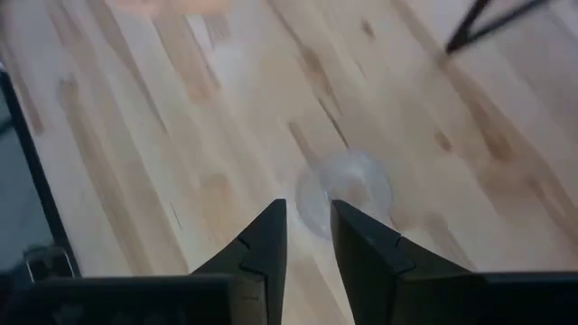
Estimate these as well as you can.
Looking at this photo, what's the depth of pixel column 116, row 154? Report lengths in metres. 0.373m.
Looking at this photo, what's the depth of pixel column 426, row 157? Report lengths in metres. 0.291m.
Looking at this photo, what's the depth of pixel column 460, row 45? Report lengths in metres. 0.290m.
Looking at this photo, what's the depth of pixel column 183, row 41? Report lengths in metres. 0.368m.
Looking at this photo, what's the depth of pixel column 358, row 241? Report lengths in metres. 0.080m.
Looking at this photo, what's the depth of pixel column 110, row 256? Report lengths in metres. 0.360m.
